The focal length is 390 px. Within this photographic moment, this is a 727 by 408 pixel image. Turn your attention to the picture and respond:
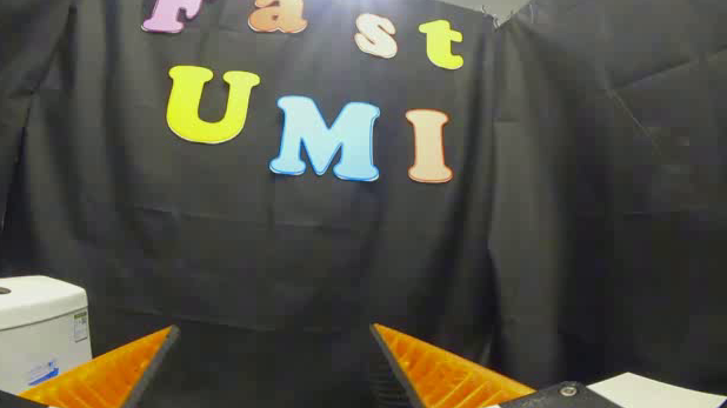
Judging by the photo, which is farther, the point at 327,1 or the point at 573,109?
the point at 327,1

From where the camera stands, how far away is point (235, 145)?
3.776 feet

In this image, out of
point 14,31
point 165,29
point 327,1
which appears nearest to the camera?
point 14,31

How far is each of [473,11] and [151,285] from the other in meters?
1.83

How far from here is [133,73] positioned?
1078mm

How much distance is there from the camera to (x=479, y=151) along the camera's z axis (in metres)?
1.32

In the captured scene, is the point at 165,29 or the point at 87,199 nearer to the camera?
the point at 87,199

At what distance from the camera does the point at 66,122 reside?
0.96 meters

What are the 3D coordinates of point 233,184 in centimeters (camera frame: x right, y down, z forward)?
(-39.2, -6.7, 112.2)

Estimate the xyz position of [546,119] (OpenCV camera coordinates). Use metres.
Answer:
(0.606, -0.291, 1.126)

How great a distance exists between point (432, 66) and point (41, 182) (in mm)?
1482

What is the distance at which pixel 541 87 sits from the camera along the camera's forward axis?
116.3 cm

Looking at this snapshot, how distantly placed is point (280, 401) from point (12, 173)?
1.22m

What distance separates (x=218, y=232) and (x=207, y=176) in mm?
201

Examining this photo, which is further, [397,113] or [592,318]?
[397,113]

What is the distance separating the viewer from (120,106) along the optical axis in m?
1.04

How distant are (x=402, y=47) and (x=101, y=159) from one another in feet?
3.92

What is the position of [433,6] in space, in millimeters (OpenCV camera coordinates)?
(356, -985, 1493)

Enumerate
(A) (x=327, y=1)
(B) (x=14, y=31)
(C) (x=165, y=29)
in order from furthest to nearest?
1. (A) (x=327, y=1)
2. (C) (x=165, y=29)
3. (B) (x=14, y=31)

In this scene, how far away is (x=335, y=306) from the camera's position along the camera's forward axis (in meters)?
1.13

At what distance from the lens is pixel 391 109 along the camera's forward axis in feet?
4.29

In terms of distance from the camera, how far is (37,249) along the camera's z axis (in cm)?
86.9

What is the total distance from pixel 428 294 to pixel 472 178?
0.47 m
